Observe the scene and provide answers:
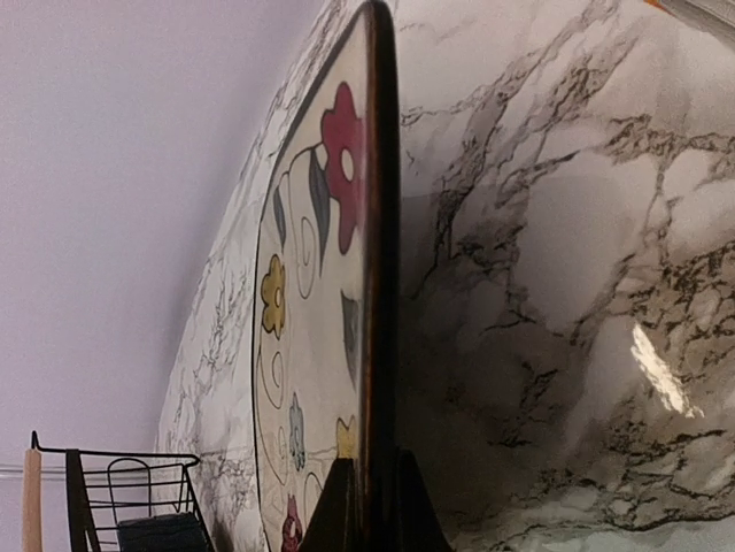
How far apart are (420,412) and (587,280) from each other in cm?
8.1

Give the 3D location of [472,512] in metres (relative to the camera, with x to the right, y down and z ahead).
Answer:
(0.041, 0.086, 0.121)

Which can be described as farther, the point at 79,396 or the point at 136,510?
the point at 136,510

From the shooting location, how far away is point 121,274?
0.405 m

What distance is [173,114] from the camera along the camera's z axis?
0.304 metres

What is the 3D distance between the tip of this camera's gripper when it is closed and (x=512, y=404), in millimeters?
55

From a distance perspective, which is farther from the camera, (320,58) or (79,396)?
(79,396)

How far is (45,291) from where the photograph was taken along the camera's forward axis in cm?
37.2

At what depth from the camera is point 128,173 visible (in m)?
0.324

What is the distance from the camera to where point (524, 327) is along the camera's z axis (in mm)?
117

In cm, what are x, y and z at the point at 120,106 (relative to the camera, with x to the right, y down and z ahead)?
(-20.3, -14.2, 27.6)

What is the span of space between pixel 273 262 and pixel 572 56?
16.6cm

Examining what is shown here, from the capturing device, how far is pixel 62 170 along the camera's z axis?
28.9 centimetres

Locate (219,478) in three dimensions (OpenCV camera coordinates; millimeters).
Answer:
(-137, 204, 341)

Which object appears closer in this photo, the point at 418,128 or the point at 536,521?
the point at 536,521

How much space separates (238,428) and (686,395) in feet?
1.014

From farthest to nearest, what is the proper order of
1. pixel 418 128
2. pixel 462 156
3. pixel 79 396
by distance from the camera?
pixel 79 396, pixel 418 128, pixel 462 156

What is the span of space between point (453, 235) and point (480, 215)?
0.014 meters

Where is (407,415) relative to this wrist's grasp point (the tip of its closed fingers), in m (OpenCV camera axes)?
(0.019, 0.006, 0.060)

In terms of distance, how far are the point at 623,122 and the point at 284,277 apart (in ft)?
0.506

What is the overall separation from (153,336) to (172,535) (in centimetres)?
28.7

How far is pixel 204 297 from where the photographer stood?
0.402 m

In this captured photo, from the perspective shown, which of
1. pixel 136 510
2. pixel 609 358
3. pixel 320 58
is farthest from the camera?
pixel 136 510

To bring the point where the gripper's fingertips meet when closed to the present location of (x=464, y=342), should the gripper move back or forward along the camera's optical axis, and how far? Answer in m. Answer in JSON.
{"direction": "forward", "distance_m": 0.042}

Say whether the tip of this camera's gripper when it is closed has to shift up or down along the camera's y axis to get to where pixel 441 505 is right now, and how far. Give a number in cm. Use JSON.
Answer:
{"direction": "down", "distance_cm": 3.8}

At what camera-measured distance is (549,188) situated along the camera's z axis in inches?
4.45

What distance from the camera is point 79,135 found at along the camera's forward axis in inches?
10.84
